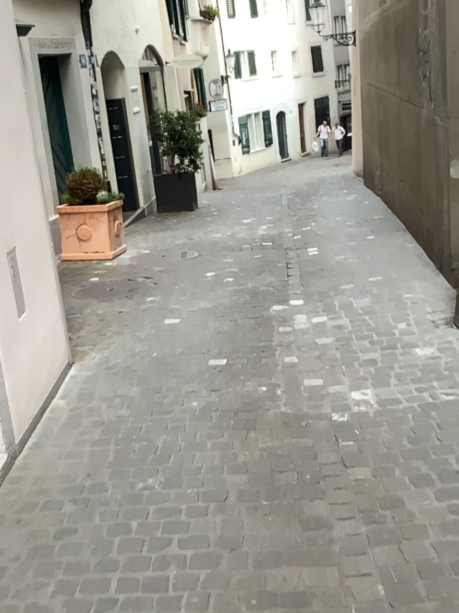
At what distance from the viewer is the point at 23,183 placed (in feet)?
13.5

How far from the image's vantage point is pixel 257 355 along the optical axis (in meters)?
4.70

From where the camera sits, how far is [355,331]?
4926mm

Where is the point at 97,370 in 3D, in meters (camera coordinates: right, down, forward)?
(-0.73, 0.36, 4.64)

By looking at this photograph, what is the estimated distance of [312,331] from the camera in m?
5.01

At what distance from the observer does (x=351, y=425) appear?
12.0ft

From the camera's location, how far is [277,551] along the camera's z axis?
272cm

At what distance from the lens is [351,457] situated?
3.34 meters

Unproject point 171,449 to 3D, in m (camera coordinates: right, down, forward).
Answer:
(-0.24, 0.60, 3.53)

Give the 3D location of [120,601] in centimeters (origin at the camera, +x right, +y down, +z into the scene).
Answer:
(-32, 87, 249)

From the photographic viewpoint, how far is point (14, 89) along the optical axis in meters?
3.96

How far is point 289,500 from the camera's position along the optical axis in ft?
9.97

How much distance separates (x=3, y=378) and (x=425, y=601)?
6.29 feet
